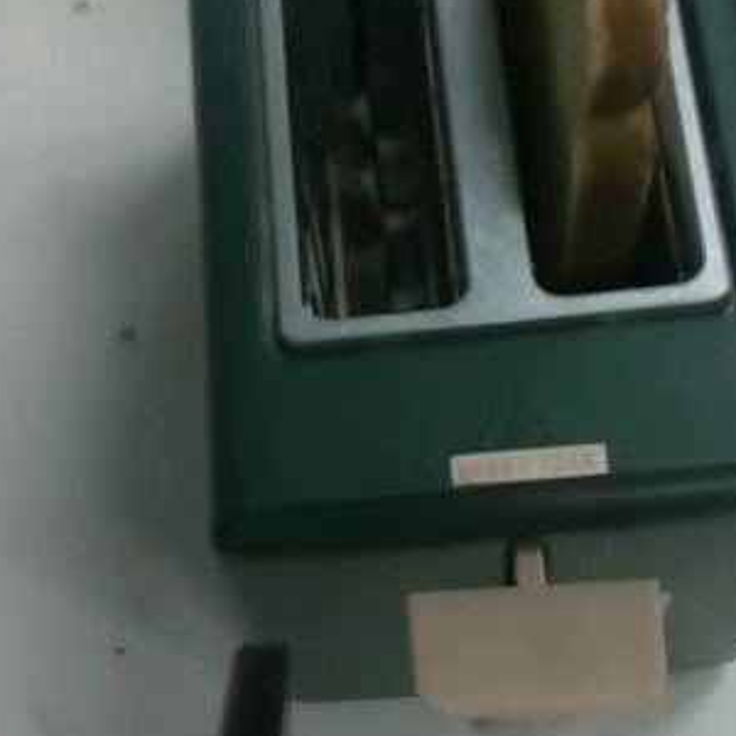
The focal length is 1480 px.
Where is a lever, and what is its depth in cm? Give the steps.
Location: (538, 648)
Edges: (410, 651), (663, 619)
Size in the image = √((663 - 410)² + (651 - 619)²) = 255 px
True size ≈ 5.4 cm
Distance = focal length · true size / size in the image = 1480 · 5.4 / 255 = 31.3 cm
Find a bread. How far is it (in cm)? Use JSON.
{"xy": [604, 15], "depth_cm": 28.0}
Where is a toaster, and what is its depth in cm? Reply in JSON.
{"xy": [521, 408], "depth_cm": 29.7}
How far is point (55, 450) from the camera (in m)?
0.480
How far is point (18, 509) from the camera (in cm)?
47.3
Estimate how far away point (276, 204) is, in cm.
32.2
